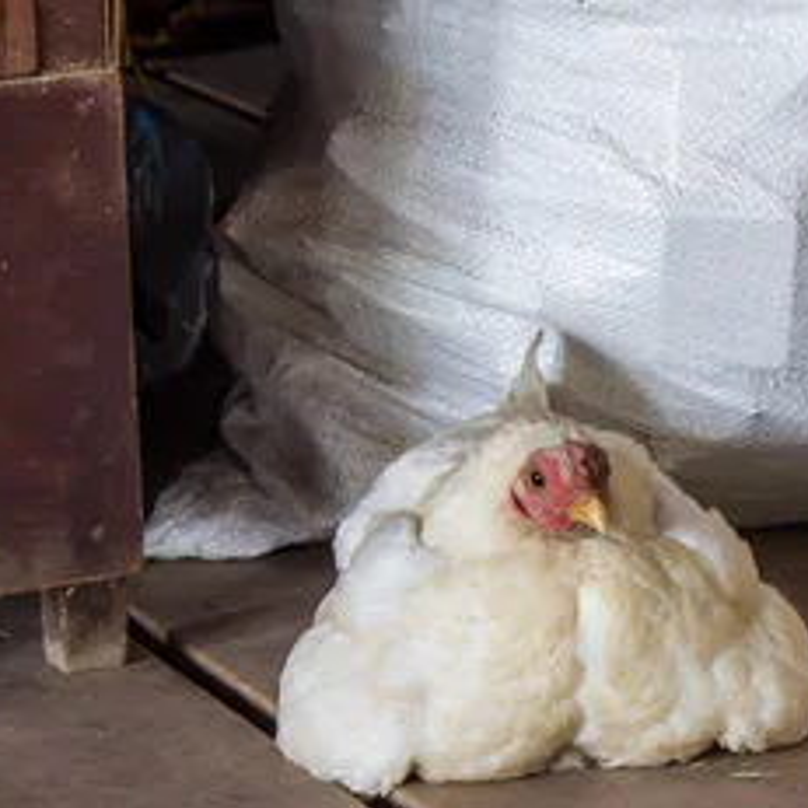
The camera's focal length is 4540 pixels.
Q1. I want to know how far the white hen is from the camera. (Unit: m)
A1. Around 1.91 meters.

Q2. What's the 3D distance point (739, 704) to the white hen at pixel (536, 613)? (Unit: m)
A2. Around 0.10 meters.

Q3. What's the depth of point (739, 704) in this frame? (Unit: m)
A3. Around 1.96 meters.

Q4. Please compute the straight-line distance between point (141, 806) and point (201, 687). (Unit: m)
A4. Around 0.15 meters.

